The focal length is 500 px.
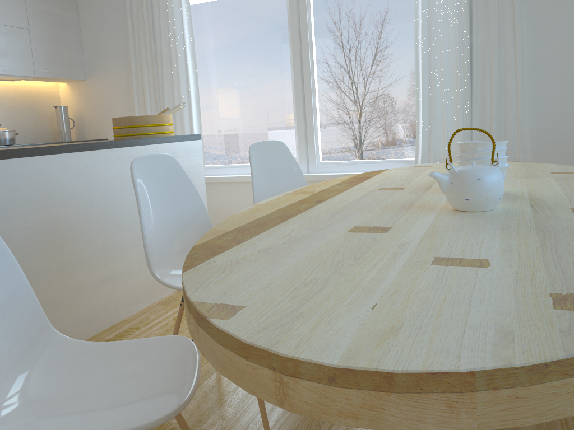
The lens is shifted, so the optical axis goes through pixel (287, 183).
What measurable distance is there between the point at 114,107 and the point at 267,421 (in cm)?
403

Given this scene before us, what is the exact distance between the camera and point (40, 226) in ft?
7.18

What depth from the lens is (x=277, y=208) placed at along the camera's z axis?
4.94 ft

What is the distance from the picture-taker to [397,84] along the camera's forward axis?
12.7ft

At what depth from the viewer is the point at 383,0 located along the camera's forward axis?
3.83 meters

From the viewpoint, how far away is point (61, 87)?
5.16 metres

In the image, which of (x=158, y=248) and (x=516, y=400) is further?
(x=158, y=248)

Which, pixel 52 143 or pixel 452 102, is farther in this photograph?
pixel 52 143

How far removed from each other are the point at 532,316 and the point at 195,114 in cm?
411

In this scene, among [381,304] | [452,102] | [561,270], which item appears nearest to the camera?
[381,304]

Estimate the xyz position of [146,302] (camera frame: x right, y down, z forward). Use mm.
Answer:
(-798, 673, 2819)

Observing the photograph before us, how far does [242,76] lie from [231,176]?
0.89 metres

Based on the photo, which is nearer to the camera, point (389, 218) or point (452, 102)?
point (389, 218)

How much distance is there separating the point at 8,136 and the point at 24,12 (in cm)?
111

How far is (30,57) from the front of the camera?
4.43 meters

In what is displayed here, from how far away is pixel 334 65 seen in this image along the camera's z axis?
4.05 m

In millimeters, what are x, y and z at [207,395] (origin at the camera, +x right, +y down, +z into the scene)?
(-294, 784, 1839)

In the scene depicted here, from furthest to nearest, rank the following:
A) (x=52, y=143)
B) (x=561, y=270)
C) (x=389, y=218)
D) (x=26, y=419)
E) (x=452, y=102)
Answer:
(x=52, y=143) → (x=452, y=102) → (x=389, y=218) → (x=26, y=419) → (x=561, y=270)

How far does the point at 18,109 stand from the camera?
15.6 feet

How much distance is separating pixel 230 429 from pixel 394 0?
10.7ft

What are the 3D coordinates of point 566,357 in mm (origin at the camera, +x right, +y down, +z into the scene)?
(283, 176, 501)

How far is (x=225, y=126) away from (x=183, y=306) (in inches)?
118

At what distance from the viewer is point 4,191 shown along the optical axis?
2033 mm
